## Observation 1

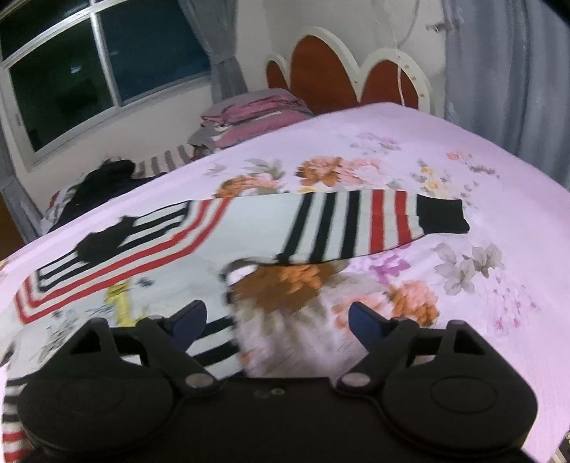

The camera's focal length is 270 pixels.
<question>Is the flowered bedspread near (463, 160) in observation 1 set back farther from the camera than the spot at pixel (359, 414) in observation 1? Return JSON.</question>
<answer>{"value": true}</answer>
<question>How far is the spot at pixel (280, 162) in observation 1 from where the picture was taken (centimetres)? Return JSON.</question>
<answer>{"value_cm": 53.5}</answer>
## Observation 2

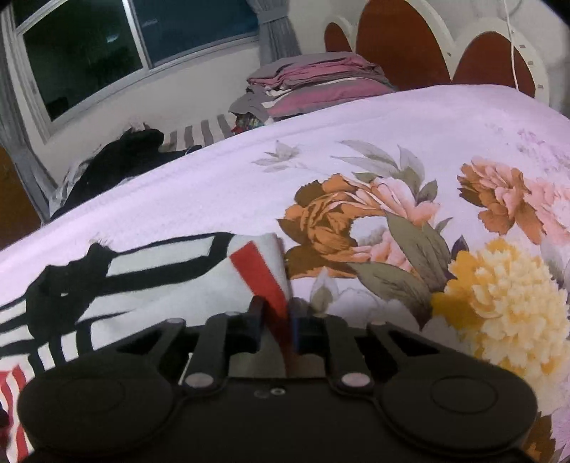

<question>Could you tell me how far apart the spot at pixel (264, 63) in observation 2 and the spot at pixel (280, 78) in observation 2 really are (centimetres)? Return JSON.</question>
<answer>{"value_cm": 86.0}</answer>
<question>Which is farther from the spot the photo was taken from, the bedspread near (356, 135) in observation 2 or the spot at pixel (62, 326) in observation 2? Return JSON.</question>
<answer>{"value": "bedspread near (356, 135) in observation 2"}</answer>
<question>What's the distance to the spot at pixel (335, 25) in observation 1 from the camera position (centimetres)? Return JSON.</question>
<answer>{"value_cm": 96.6}</answer>
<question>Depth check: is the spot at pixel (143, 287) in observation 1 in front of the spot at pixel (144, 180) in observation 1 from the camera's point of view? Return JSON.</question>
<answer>{"value": true}</answer>
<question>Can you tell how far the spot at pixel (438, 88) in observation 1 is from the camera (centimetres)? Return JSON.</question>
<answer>{"value_cm": 70.6}</answer>
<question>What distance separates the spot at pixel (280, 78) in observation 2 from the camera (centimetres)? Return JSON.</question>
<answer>{"value_cm": 73.9}</answer>
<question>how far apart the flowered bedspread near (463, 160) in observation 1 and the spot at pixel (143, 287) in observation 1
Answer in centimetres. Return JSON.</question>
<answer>{"value_cm": 61.5}</answer>
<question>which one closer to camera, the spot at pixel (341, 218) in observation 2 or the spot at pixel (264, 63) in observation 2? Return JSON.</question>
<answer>{"value": "spot at pixel (341, 218) in observation 2"}</answer>
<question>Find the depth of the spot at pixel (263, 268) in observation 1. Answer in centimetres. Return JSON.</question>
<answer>{"value_cm": 33.1}</answer>
